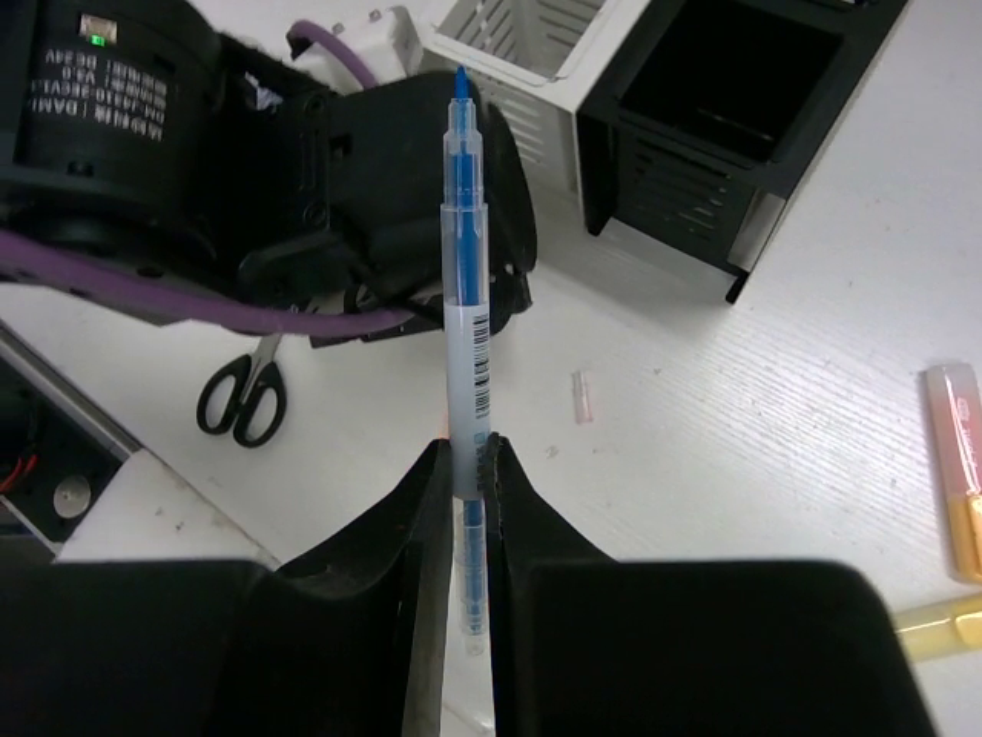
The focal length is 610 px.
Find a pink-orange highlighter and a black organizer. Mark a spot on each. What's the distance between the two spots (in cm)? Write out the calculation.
Pink-orange highlighter: at (953, 387), depth ≈ 33.6 cm
Black organizer: at (703, 123), depth ≈ 37.6 cm
Difference across the image ≈ 20.7 cm
Depth difference = 37.6 − 33.6 = 4.0 cm
Total distance = √(difference across the image² + depth difference²) = √(20.7² + 4.0²) = 21.1 cm
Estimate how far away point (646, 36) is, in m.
0.29
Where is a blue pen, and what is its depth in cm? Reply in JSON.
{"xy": [465, 211], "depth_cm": 12.4}
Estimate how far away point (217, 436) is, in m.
0.43
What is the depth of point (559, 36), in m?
0.38
